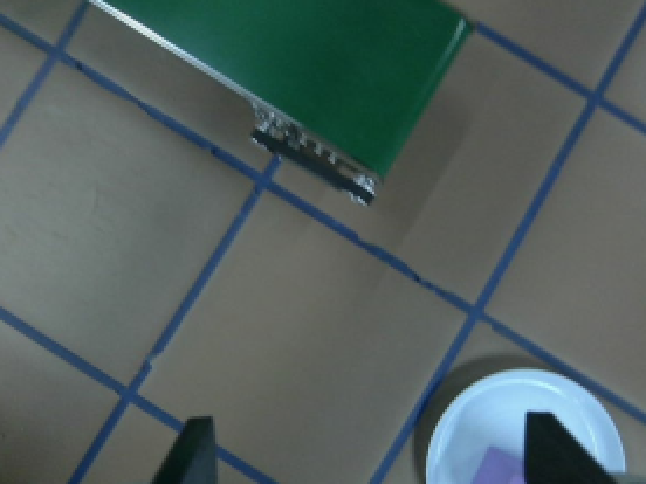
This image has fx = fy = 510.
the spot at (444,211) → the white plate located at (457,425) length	20.7 cm
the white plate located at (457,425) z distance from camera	47.7 cm
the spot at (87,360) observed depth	49.1 cm
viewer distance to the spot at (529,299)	48.6 cm
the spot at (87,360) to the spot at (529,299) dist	43.1 cm
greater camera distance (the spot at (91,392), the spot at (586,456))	the spot at (91,392)
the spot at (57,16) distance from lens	51.1 cm
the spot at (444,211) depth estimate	50.6 cm
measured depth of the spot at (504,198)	49.3 cm
